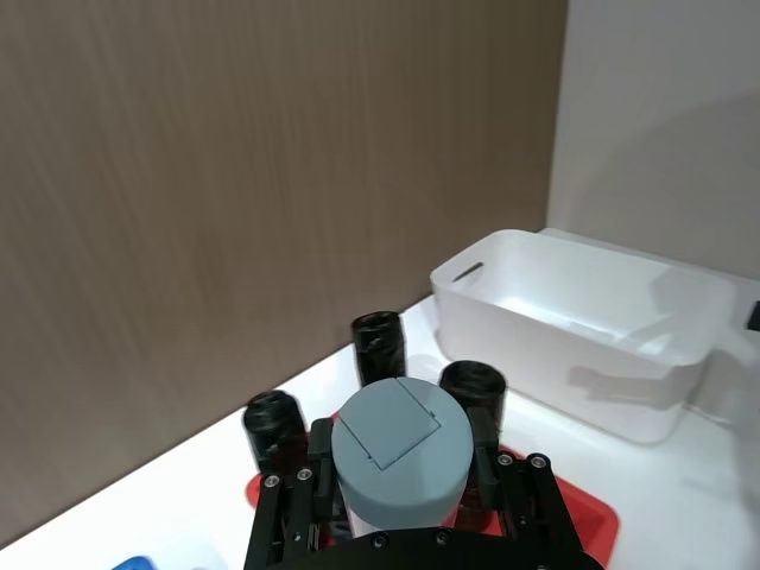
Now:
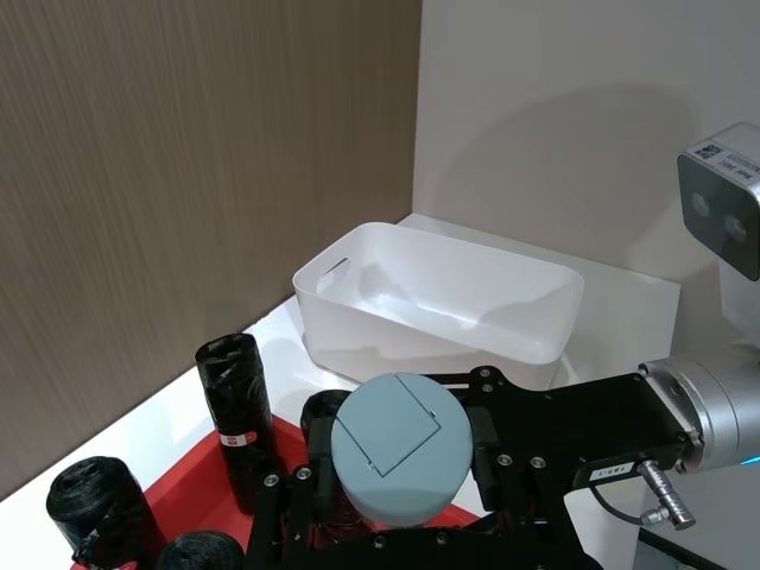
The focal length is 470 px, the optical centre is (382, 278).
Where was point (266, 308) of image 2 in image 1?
[404, 305]
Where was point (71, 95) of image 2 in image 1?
[270, 113]
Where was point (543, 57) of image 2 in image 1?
[699, 64]
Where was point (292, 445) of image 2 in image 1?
hidden
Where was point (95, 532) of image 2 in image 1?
[276, 446]
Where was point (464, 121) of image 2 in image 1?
[607, 135]
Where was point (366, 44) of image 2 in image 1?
[509, 63]
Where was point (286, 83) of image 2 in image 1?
[435, 101]
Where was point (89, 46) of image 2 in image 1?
[285, 75]
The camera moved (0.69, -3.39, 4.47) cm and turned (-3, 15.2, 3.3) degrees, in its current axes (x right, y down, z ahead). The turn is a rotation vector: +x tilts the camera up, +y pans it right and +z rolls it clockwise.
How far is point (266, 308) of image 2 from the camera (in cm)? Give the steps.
Same point in image 1: (404, 305)
Lens distortion: small
Without the rotation = (404, 305) rotated by (3, -15.2, -3.3) degrees = (279, 283)
Parallax in y = 283 - 308 = -25 px
Pixels from centre = 283 - 278 = 5 px
Depth = (focal length * move down - pixels from centre * move ahead) / parallax = (470 * (-3.39) - 5 * 4.47) / (-25) = (-1593.3 - 22.35) / (-25) = -1615.65 / (-25) = 64.6 cm
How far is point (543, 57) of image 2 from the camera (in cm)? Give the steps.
Same point in image 1: (699, 64)
Lens distortion: small
Without the rotation = (699, 64) rotated by (3, -15.2, -3.3) degrees = (536, 49)
Parallax in y = 49 - 57 = -8 px, too small to triangulate
Estimated depth: about 69.6 cm
